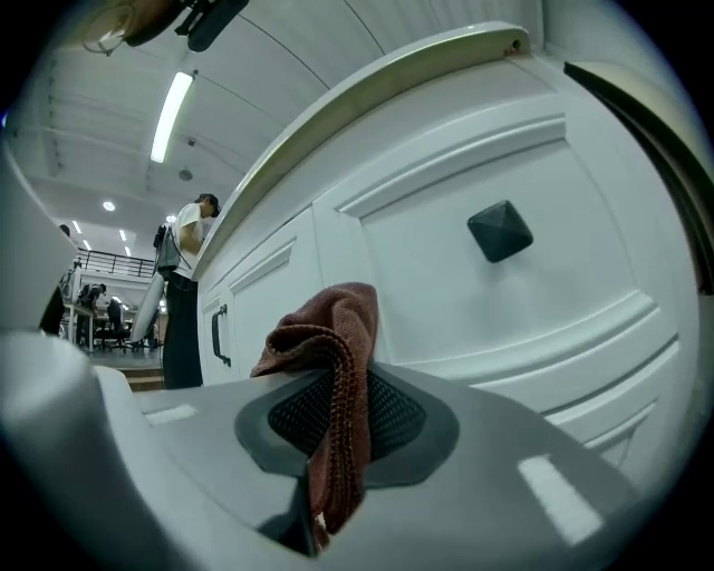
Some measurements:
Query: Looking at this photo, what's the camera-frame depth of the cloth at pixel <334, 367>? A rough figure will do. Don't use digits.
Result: four inches
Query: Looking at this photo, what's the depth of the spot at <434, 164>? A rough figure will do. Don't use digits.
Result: four inches
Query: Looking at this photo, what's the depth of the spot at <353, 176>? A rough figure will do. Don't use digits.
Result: six inches
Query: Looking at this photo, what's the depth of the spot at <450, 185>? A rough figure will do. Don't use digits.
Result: four inches
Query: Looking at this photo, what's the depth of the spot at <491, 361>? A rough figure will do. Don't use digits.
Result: three inches
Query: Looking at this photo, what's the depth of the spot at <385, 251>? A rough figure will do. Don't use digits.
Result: five inches
